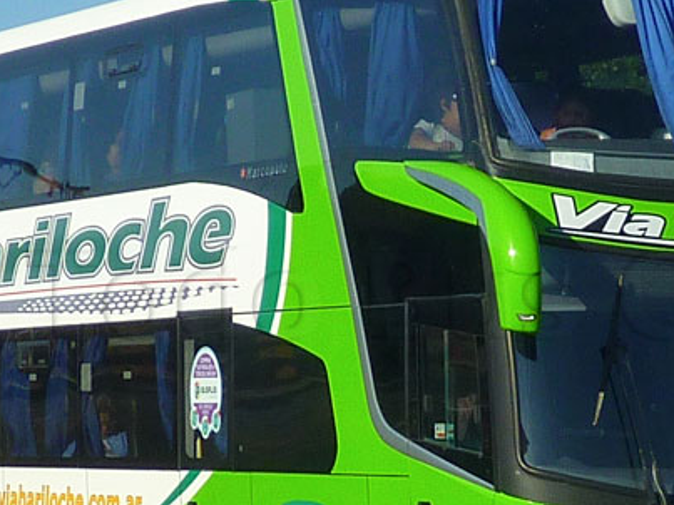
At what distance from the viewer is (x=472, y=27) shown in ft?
41.2

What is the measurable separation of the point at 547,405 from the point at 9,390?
21.4ft

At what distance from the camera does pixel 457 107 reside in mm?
12445

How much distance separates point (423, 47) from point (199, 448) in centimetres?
340

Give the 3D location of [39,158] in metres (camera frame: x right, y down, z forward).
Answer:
(-2.06, -0.65, 17.08)

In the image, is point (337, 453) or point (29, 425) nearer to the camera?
point (337, 453)

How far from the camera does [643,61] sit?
12.7 metres

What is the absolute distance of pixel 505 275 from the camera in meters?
11.5

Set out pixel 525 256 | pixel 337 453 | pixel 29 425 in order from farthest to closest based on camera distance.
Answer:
pixel 29 425 → pixel 337 453 → pixel 525 256

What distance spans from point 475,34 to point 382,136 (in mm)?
876

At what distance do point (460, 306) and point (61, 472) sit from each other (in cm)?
527

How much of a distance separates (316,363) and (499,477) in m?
2.04

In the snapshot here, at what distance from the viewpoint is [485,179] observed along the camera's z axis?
11.8 m

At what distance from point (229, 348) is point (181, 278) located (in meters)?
0.71

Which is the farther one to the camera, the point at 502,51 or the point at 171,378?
the point at 171,378

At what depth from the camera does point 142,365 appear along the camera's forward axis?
51.3 ft

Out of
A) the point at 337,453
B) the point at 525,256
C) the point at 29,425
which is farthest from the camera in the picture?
the point at 29,425

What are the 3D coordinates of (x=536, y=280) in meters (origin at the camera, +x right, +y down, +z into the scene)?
(0.93, 0.13, 11.42)

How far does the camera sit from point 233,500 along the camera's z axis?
14579mm

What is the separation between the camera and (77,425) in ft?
54.1

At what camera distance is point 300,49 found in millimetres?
13886

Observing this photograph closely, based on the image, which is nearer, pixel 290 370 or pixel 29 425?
pixel 290 370

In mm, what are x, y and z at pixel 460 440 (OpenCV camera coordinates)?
(619, 941, 12250)
